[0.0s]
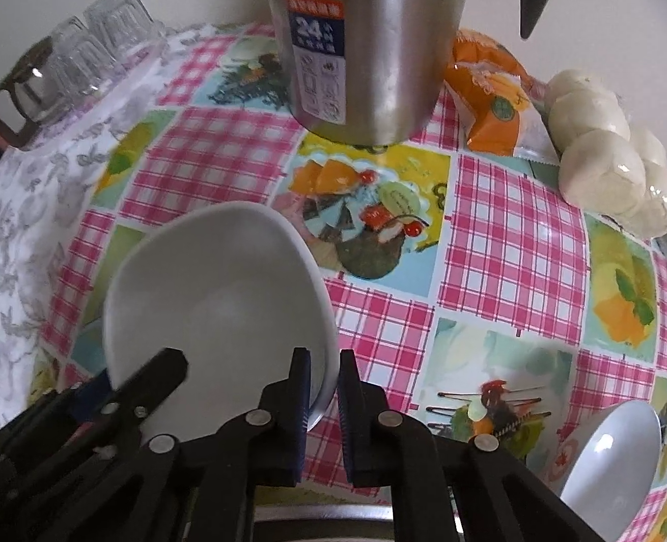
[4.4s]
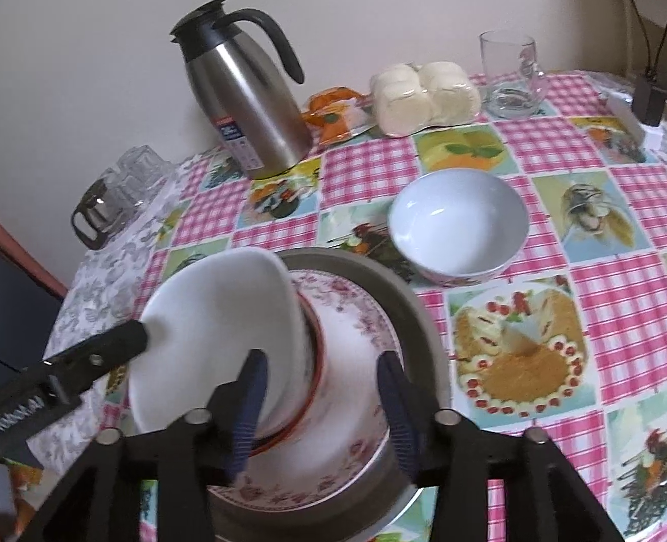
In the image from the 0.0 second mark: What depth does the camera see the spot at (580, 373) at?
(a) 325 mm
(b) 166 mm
(b) 166 mm
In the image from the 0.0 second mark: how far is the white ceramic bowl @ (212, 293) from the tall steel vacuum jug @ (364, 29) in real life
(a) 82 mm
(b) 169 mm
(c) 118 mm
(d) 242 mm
(b) 169 mm
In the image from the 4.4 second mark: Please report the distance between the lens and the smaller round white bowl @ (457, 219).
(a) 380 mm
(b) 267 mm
(b) 267 mm
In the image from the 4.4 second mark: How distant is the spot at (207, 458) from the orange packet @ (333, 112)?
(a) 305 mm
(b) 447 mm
(b) 447 mm
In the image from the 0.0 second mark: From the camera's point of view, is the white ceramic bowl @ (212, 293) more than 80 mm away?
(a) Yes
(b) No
(a) Yes
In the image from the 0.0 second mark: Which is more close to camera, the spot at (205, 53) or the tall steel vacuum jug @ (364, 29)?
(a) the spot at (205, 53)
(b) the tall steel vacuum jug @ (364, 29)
(b) the tall steel vacuum jug @ (364, 29)
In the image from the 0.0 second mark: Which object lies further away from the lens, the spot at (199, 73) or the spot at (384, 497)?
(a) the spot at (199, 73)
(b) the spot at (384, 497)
(a) the spot at (199, 73)
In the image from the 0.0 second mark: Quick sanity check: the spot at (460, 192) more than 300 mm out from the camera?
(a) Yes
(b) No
(b) No
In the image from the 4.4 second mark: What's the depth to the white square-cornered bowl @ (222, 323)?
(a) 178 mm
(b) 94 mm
(a) 178 mm
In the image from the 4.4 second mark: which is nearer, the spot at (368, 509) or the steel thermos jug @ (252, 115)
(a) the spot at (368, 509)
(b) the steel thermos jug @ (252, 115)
(a) the spot at (368, 509)
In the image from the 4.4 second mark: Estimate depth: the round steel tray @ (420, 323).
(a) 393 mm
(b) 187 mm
(b) 187 mm
